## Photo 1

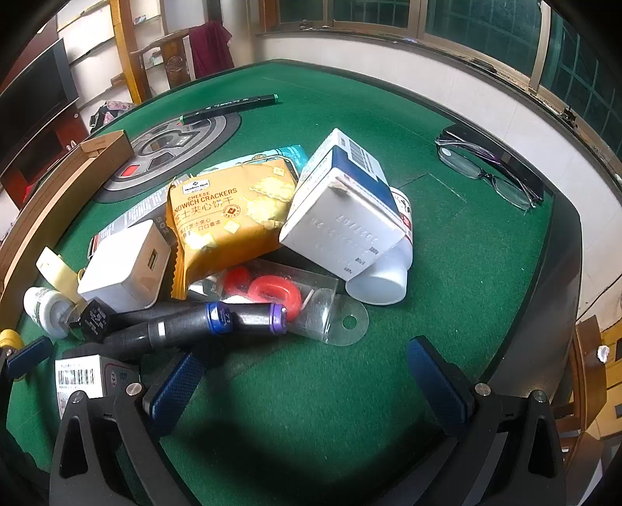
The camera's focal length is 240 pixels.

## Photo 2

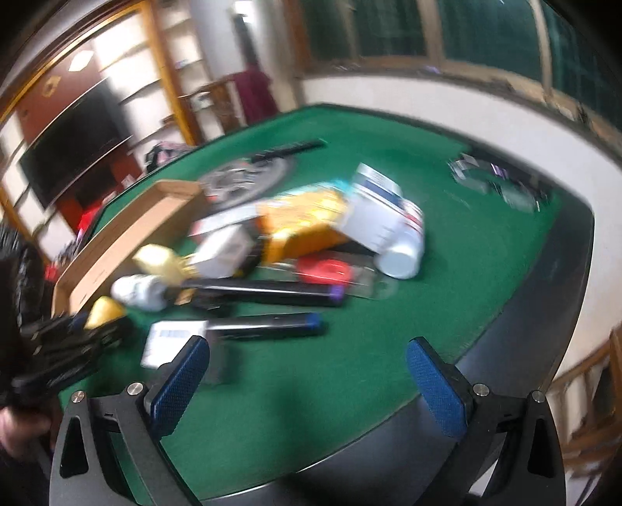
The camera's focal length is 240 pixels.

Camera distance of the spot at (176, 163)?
56.2cm

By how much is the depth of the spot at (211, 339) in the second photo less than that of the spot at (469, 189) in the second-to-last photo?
3.1cm

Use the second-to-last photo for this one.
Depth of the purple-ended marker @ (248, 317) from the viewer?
10.1cm

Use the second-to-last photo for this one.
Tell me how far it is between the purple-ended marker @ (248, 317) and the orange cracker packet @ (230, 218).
4.6cm

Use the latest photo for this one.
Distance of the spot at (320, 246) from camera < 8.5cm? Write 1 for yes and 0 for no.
0

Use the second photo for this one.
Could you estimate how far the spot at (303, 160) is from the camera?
34.7cm

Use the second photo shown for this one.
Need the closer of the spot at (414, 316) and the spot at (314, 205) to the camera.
the spot at (414, 316)

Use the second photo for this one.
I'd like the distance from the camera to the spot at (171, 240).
26.3cm

